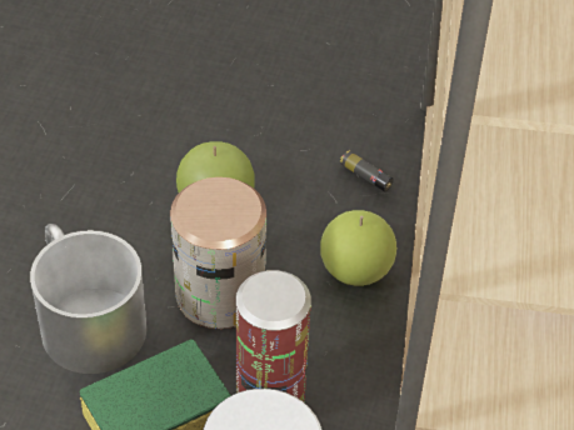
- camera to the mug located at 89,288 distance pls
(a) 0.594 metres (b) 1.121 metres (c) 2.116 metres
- (b)
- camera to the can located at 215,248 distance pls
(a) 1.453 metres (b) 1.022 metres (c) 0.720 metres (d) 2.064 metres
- (b)
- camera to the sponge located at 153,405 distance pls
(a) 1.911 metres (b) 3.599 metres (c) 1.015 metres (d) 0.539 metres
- (c)
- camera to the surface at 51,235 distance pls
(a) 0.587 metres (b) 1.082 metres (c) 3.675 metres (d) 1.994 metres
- (b)
